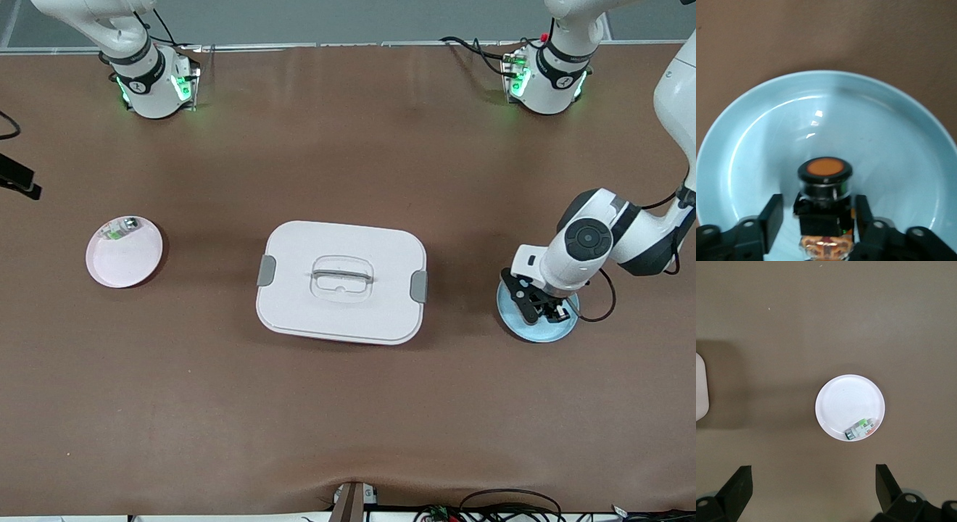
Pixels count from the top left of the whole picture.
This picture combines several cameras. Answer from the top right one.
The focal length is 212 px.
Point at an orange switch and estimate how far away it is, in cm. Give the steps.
Position in the image: (825, 173)
Opposite edges: (806, 166), (844, 166)
Apparent size = 844 - 806 = 38 px
Actual size ≈ 2.4 cm
Distance from the camera = focal length * actual size / apparent size = 212 * 2.4 / 38 = 13.4 cm
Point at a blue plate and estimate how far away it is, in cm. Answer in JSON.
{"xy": [890, 125], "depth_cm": 13.2}
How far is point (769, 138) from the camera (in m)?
0.144
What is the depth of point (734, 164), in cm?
15.2
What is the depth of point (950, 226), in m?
0.141
